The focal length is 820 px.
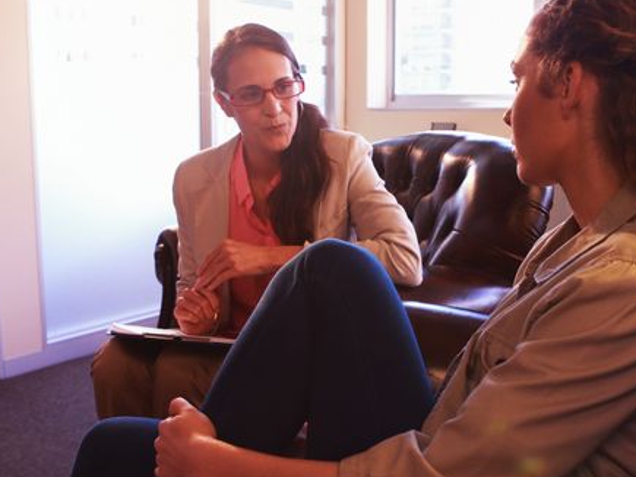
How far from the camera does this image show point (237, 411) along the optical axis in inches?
43.9

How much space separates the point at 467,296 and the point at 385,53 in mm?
2402

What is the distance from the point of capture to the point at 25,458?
234 centimetres

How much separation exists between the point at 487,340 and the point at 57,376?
2447 mm

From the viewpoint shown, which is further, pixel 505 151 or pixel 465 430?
pixel 505 151

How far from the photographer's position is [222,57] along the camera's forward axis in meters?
1.83

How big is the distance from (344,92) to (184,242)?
2420 millimetres

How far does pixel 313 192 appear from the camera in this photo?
71.7 inches

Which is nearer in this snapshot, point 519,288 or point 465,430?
point 465,430

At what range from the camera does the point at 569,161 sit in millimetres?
938

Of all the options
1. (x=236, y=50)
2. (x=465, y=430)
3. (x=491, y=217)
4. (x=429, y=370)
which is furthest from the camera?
(x=491, y=217)

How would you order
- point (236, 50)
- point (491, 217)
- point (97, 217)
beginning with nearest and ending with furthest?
point (236, 50), point (491, 217), point (97, 217)

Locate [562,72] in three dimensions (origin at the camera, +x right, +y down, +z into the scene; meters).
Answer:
(0.27, -0.18, 0.90)

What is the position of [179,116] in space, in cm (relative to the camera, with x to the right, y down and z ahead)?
(-61, -54, 363)

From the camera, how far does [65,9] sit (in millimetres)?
3159

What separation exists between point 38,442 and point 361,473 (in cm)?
186

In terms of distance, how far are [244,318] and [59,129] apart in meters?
1.69

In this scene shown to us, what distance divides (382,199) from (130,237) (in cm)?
187

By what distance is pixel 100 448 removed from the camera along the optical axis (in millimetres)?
1192

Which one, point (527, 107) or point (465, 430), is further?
point (527, 107)

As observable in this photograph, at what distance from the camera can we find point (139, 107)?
3.45 metres

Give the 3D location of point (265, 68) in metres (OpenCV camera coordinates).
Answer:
(-0.11, -0.37, 1.80)

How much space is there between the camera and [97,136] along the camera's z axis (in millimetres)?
3288
